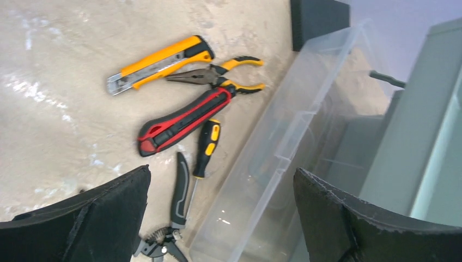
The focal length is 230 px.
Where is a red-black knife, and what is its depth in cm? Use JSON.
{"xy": [185, 120], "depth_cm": 30.5}
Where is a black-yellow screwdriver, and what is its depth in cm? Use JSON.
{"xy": [206, 147], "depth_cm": 31.7}
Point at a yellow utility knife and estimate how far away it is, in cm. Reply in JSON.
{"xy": [160, 63], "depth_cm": 28.4}
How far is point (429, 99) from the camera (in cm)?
22.6
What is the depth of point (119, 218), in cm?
10.5
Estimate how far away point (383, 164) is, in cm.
22.0
